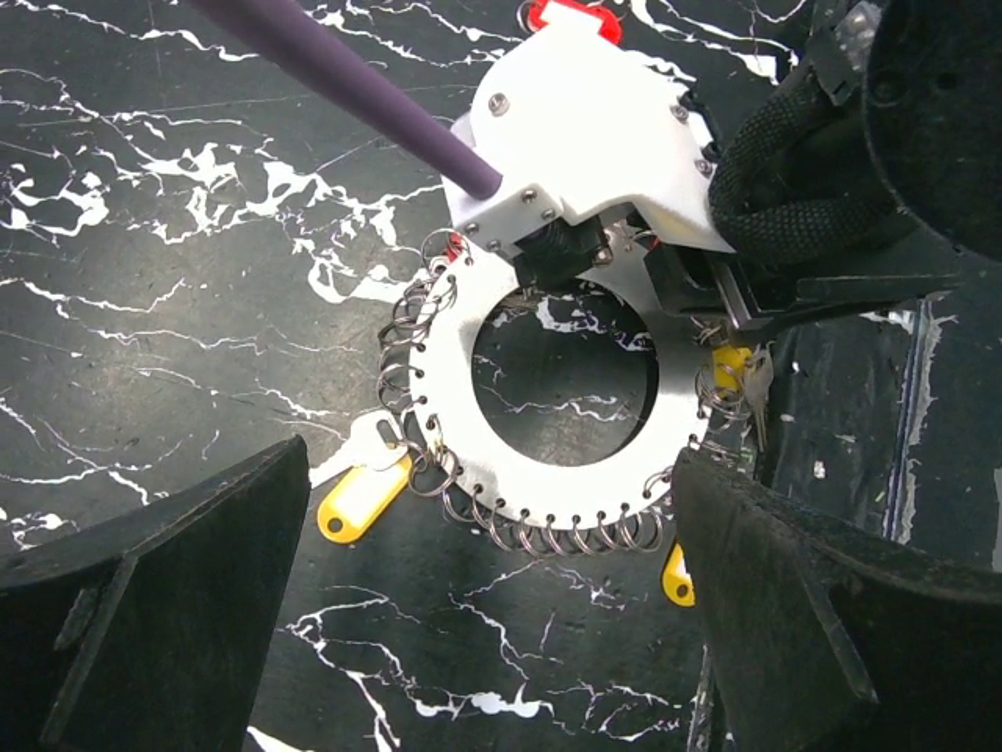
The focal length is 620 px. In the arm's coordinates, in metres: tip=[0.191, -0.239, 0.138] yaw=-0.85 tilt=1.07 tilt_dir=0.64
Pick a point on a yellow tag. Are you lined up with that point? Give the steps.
Yellow tag: at (360, 497)
Going straight down, the gripper lands at: (443, 476)
Offset right in the image ≈ -0.035 m
Offset up in the image ≈ -0.009 m
Image right, in the arm's axes = (cos(yaw), sin(yaw)) = (cos(-0.85), sin(-0.85)) = (0.660, -0.751)
Image up, in the arm's axes = (-sin(yaw), cos(yaw)) = (0.751, 0.660)
Move = offset right × image right + offset up × image up = -0.035 × (0.660, -0.751) + (-0.009) × (0.751, 0.660) = (-0.030, 0.020) m
Target = tip + move = (0.191, -0.239) + (-0.030, 0.020) = (0.161, -0.219) m
Distance to move = √((-0.030)² + 0.020²) = 0.036 m
Lined up (within 0.02 m)? 0.036 ≥ 0.02, so no
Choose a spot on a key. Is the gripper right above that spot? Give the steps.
Key: at (760, 372)
Going straight down, the gripper lands at: (443, 476)
Offset right in the image ≈ 0.153 m
Offset up in the image ≈ 0.052 m
Image right, in the arm's axes = (cos(yaw), sin(yaw)) = (cos(-0.85), sin(-0.85)) = (0.660, -0.751)
Image up, in the arm's axes = (-sin(yaw), cos(yaw)) = (0.751, 0.660)
Move = offset right × image right + offset up × image up = 0.153 × (0.660, -0.751) + 0.052 × (0.751, 0.660) = (0.140, -0.081) m
Target = tip + move = (0.191, -0.239) + (0.140, -0.081) = (0.331, -0.320) m
Distance to move = √(0.140² + (-0.081)²) = 0.162 m
Lined up (within 0.02 m)? 0.162 ≥ 0.02, so no
